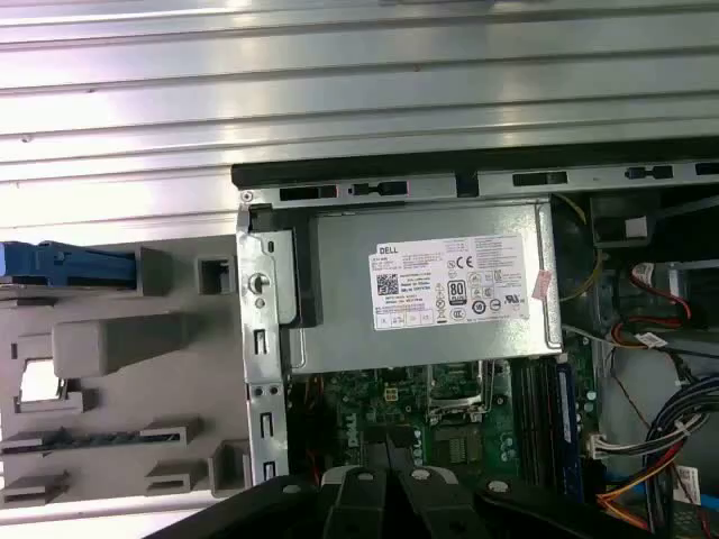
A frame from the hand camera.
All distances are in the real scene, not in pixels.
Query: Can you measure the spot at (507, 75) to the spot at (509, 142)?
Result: 5.9 cm
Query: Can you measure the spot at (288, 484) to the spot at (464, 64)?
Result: 38.2 cm
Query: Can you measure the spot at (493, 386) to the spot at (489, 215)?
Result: 18.8 cm
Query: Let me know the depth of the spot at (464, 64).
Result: 38.6 cm
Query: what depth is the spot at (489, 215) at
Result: 22.1 cm
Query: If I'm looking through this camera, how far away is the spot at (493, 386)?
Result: 35.9 cm
